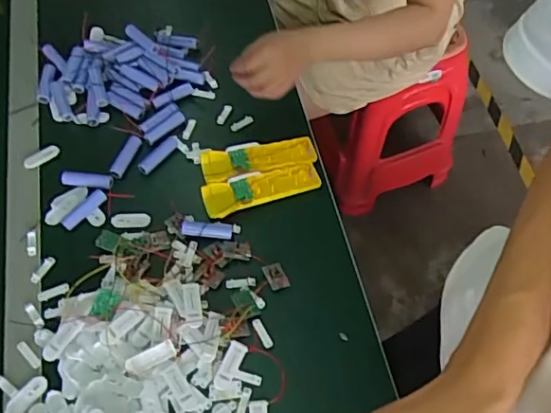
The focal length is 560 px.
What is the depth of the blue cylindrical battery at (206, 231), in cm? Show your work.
Endpoints: (179, 228), (234, 232)
Actual size ≈ 7.1 cm
Size in pixels = √((234 - 179)² + (232 - 228)²) = 55 px
Distance from the camera = focal length × actual size / size in pixels = 560 × 7.1 / 55 = 72.3 cm
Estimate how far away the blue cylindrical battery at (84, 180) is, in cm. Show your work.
Endpoints: (60, 177), (113, 182)
Actual size ≈ 7.3 cm
Size in pixels = √((113 - 60)² + (182 - 177)²) = 53 px
Distance from the camera = focal length × actual size / size in pixels = 560 × 7.3 / 53 = 77.1 cm
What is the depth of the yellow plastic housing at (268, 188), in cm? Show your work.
Endpoints: (203, 203), (319, 176)
Actual size ≈ 16.4 cm
Size in pixels = √((319 - 203)² + (203 - 176)²) = 119 px
Distance from the camera = focal length × actual size / size in pixels = 560 × 16.4 / 119 = 77.2 cm
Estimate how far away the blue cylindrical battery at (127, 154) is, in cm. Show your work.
Endpoints: (138, 136), (113, 177)
Actual size ≈ 6.8 cm
Size in pixels = √((138 - 113)² + (177 - 136)²) = 48 px
Distance from the camera = focal length × actual size / size in pixels = 560 × 6.8 / 48 = 79.3 cm
